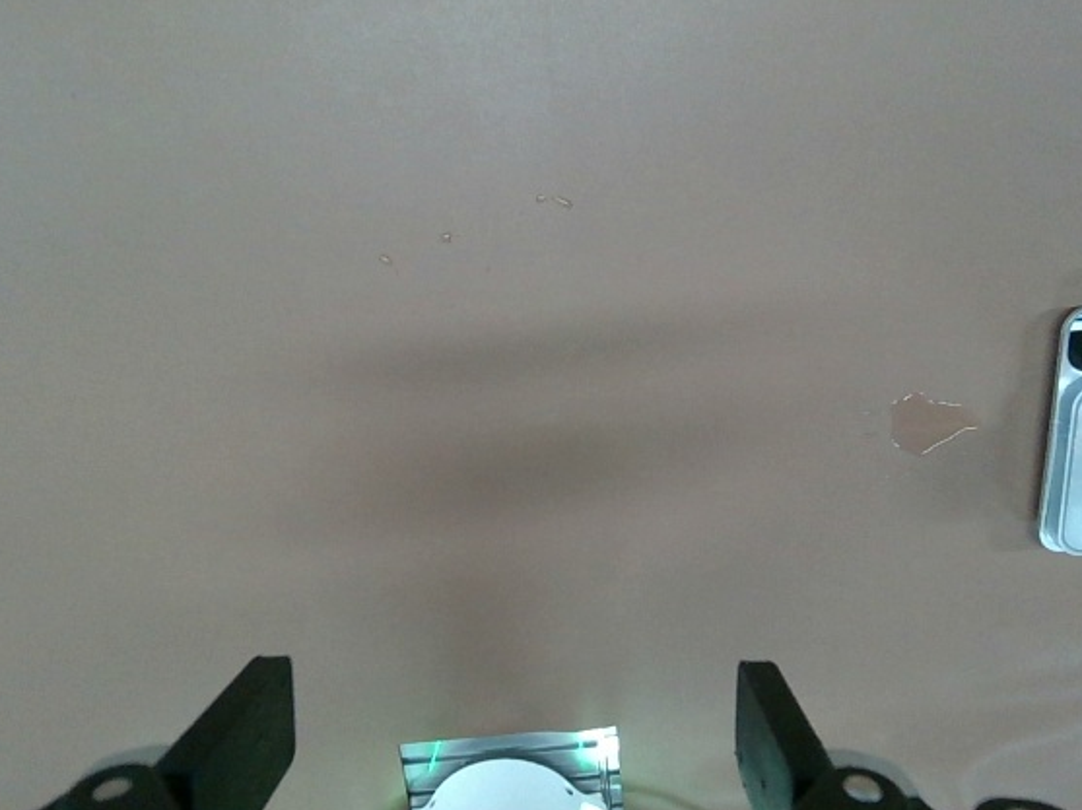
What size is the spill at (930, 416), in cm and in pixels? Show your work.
Physical size: about 5.5 cm
Edge pixels: (892, 436), (957, 404)
Size in the image = sqrt((957 - 892)^2 + (436 - 404)^2) = 72 px
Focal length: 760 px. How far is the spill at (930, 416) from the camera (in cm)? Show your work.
Distance = focal length * physical size / size in the image = 760 * 5.5 / 72 = 58.1 cm
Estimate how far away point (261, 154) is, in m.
0.513
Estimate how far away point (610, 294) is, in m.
0.550
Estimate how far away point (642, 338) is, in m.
0.562
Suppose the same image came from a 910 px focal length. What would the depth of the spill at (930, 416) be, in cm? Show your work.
Distance = focal length * physical size / size in the image = 910 * 5.5 / 72 = 69.5 cm
